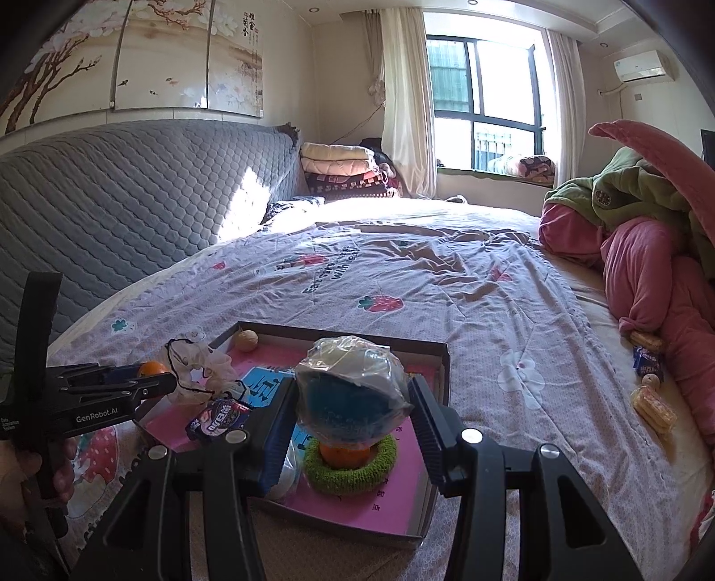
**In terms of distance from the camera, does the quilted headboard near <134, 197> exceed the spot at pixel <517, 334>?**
Yes.

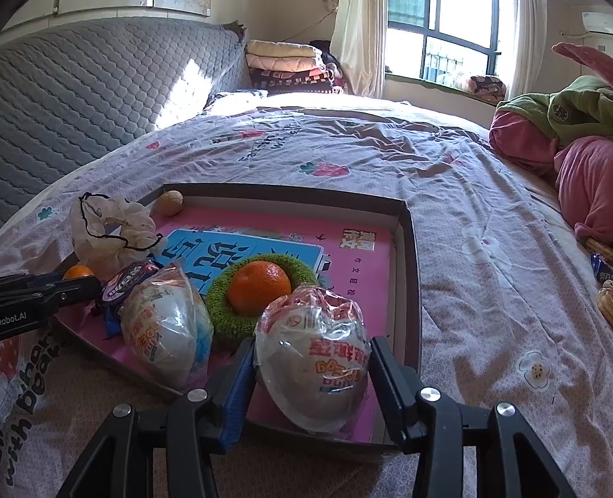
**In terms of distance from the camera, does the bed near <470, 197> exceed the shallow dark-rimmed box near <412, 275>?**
Yes.

